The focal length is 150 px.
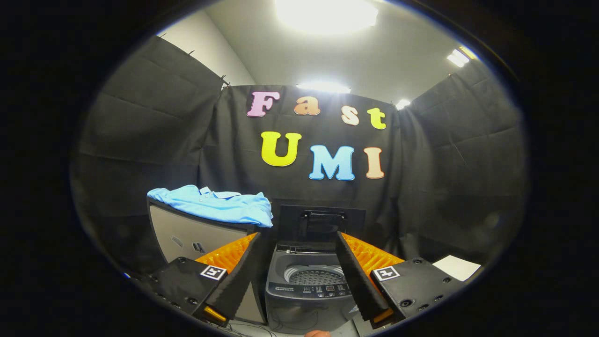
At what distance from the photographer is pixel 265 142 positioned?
3.840 ft

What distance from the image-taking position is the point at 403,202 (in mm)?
1011

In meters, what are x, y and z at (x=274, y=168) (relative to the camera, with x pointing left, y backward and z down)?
(0.224, -1.158, -0.062)

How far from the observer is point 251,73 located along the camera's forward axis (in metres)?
2.17

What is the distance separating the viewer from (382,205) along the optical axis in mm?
1145

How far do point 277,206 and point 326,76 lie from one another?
8.679 feet

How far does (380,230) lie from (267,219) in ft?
3.79

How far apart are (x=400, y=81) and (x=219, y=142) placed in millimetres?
3034

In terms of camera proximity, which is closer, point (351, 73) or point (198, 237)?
point (198, 237)

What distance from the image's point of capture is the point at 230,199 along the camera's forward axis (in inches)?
19.38

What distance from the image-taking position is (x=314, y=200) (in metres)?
1.13

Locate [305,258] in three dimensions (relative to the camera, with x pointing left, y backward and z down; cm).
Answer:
(-0.8, -51.9, 37.2)

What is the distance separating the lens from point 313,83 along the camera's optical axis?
248.3cm

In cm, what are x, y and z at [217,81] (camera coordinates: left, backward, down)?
(82.9, -103.0, -103.7)

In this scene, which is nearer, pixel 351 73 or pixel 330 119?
pixel 330 119

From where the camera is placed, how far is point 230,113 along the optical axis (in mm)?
1114

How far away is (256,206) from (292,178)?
73.1 centimetres

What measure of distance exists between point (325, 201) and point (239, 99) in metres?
1.25

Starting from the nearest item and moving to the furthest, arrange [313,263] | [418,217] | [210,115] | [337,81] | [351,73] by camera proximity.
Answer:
[313,263] → [418,217] → [210,115] → [351,73] → [337,81]

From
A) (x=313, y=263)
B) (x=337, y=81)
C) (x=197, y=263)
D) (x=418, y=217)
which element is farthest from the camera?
(x=337, y=81)

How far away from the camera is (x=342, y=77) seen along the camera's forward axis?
216.7cm

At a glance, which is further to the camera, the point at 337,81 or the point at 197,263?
the point at 337,81

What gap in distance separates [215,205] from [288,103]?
1.22 metres
